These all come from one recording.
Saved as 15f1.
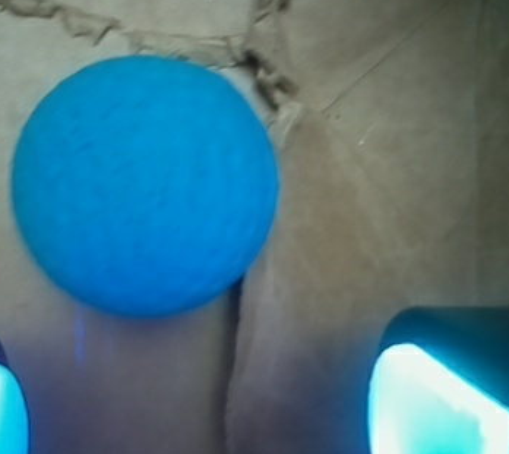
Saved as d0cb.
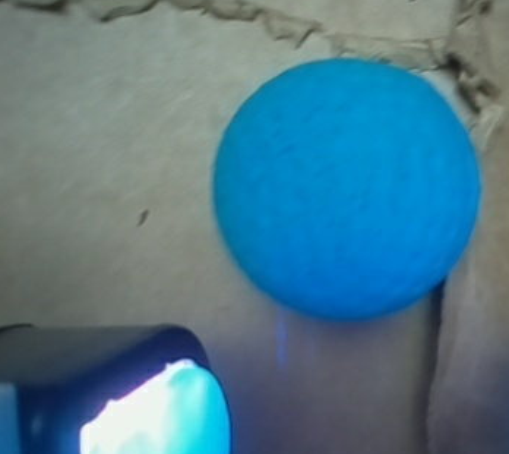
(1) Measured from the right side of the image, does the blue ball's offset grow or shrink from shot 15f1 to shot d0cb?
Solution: shrink
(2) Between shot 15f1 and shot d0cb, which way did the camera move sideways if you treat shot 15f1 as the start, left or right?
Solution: left
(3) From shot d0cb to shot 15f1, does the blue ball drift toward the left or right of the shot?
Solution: left
